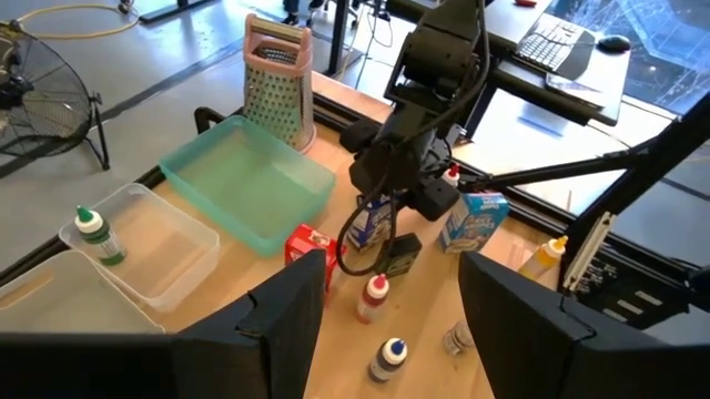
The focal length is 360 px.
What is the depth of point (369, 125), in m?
0.528
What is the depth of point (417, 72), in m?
0.377
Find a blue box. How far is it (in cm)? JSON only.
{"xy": [479, 211], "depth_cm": 57.0}
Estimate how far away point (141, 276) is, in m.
0.532
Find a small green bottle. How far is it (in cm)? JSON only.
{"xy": [97, 233], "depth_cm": 47.9}
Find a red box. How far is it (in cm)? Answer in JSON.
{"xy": [304, 239], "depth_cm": 47.5}
